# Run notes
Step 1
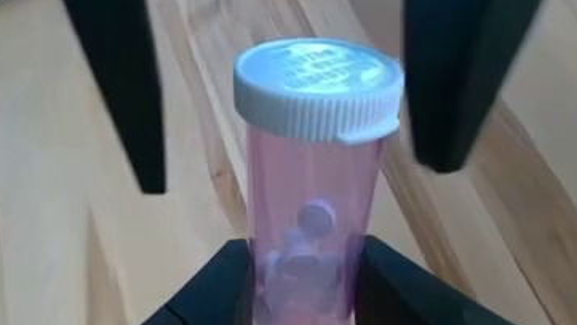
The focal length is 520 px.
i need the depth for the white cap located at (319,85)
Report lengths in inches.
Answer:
3.2
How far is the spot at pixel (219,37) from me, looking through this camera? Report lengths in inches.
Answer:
15.4
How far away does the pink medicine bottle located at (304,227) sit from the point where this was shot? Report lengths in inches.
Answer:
3.6
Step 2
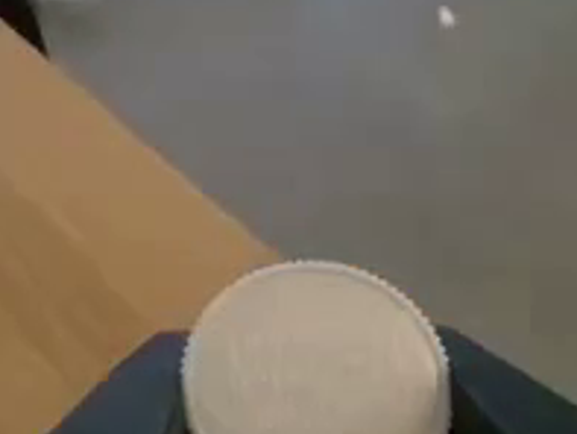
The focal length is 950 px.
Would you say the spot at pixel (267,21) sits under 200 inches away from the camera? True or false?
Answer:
true
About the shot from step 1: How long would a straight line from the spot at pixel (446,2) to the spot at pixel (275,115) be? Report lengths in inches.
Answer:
1.1
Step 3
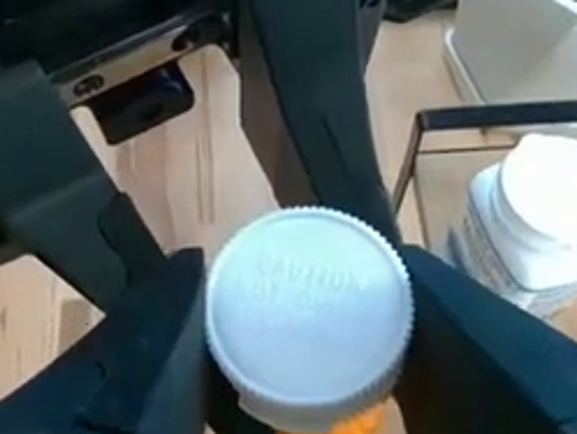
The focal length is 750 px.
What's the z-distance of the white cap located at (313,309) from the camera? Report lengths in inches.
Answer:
3.7
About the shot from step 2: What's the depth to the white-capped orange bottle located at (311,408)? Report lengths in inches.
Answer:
3.5
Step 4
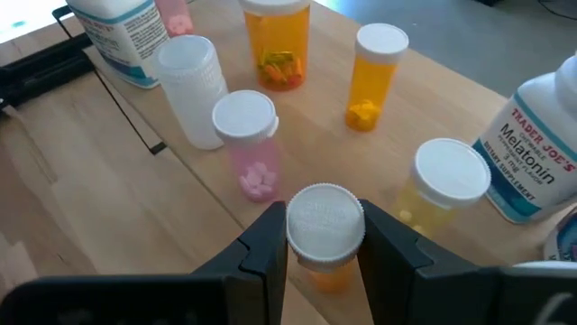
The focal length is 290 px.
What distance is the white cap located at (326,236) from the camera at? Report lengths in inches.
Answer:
3.6
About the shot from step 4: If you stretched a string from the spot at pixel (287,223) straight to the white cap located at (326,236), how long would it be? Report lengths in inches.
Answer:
0.5
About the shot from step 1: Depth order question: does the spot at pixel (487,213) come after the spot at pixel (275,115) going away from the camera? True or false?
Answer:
true
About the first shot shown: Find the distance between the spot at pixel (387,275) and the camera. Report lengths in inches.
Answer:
3.4
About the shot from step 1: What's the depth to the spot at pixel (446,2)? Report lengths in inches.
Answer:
2.7
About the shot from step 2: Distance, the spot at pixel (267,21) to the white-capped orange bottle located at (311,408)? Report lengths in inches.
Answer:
64.1
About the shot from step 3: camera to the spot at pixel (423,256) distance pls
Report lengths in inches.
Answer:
4.1
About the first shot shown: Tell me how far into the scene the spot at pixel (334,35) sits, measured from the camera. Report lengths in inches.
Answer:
14.7
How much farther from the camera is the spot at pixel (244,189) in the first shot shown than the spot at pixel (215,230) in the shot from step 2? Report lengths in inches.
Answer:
4.7
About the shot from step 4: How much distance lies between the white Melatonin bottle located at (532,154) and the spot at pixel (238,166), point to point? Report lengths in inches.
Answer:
5.2
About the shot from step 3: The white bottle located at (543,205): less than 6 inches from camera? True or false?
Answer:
false
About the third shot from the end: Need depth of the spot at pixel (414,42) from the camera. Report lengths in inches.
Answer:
65.3
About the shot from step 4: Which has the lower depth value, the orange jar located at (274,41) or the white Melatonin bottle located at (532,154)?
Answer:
white Melatonin bottle
